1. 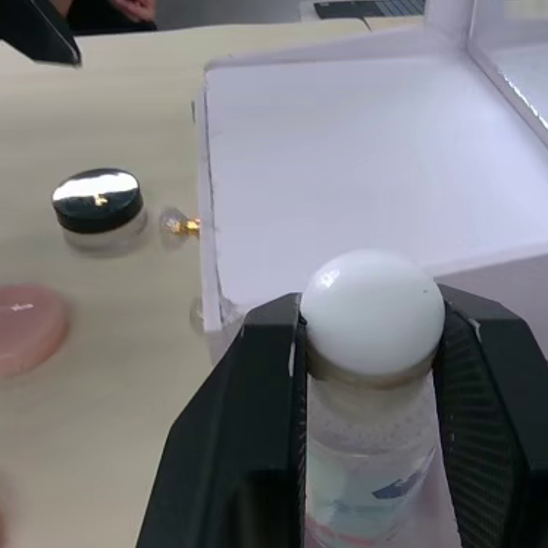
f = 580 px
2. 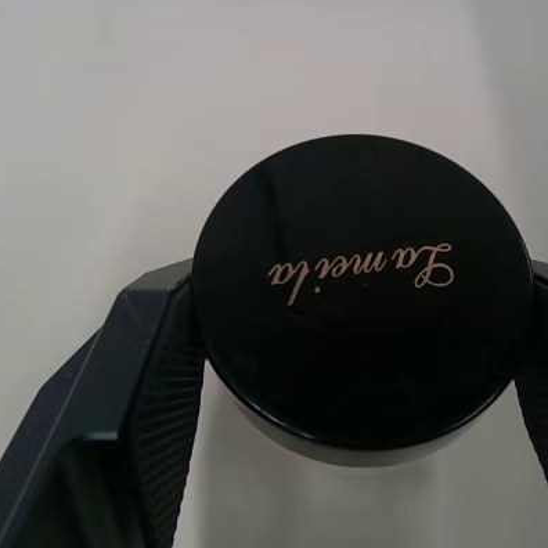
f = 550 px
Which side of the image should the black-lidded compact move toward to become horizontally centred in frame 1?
Right.
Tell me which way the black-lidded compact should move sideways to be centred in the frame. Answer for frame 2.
Left.
